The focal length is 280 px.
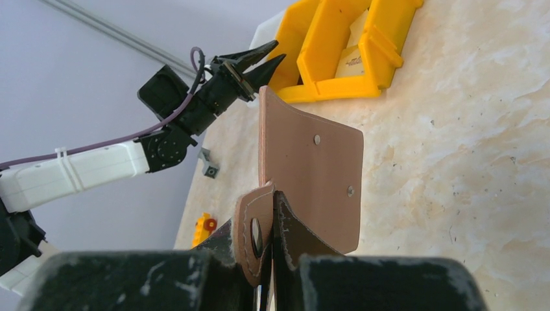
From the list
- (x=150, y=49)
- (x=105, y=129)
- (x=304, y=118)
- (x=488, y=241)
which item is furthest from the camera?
(x=150, y=49)

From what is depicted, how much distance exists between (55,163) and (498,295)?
0.503 meters

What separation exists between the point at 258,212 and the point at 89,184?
0.388 meters

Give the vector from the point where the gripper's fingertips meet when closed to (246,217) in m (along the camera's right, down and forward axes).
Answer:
(-0.005, -0.001, -0.057)

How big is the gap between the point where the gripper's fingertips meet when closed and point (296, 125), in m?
0.040

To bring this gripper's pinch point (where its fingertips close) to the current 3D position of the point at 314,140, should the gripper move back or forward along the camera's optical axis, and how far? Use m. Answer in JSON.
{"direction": "forward", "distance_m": 0.021}

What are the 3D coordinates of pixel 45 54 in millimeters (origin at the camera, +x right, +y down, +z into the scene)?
(-629, -283, 758)

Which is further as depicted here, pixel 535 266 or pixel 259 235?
pixel 535 266

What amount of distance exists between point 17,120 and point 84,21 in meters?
0.347

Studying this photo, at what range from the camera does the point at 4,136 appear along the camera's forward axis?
675 millimetres

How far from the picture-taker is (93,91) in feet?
2.656

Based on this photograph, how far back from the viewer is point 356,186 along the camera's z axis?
0.747 feet

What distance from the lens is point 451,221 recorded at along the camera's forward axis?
9.87 inches

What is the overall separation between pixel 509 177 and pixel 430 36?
0.653 feet

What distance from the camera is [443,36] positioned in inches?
12.81

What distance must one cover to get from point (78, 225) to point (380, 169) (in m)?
0.771

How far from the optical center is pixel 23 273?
37.2cm

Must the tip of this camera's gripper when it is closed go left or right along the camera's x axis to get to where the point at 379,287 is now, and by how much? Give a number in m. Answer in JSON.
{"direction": "right", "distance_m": 0.016}

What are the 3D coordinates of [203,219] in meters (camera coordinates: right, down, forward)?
(-0.160, 0.139, 0.628)

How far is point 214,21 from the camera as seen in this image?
77.0cm

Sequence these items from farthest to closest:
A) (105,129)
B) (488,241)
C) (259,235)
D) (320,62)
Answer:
(105,129) > (320,62) > (488,241) > (259,235)

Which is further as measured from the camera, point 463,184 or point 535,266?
point 463,184

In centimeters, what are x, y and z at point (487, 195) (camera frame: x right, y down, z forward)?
(18.0, 3.3, 23.5)

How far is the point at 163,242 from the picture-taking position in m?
0.842

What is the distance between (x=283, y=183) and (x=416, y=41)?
1.061 feet

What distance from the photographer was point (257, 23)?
746 millimetres

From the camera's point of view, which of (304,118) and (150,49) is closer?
(304,118)
